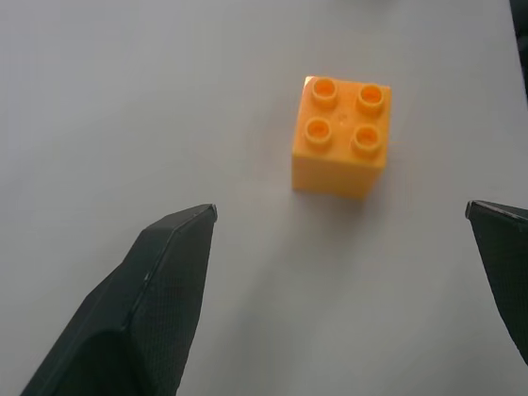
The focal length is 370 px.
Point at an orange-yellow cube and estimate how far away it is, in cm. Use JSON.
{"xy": [339, 147], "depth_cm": 12.1}
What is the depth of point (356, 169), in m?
0.123
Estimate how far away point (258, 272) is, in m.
0.139
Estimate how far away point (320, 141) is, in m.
0.117
